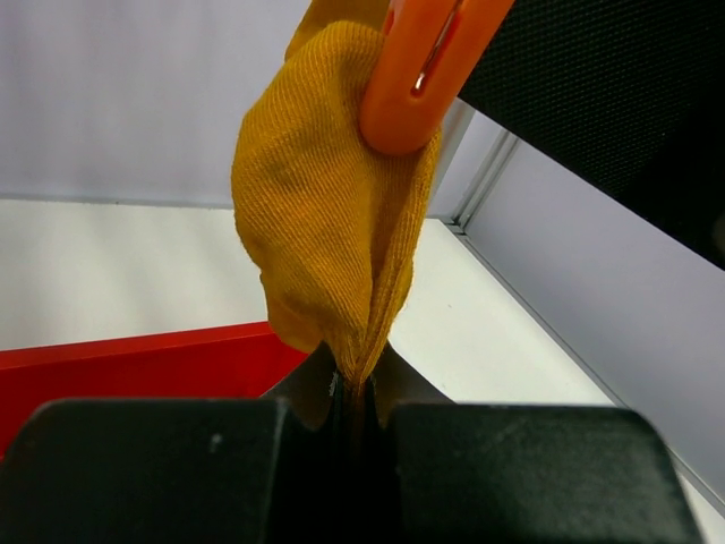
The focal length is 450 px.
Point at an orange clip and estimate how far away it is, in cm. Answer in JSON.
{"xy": [436, 40], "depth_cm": 7.5}
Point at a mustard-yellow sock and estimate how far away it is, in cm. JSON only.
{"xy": [331, 210], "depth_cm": 8.6}
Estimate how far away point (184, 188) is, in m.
0.544
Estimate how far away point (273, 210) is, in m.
0.082
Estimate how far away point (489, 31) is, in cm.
7.3
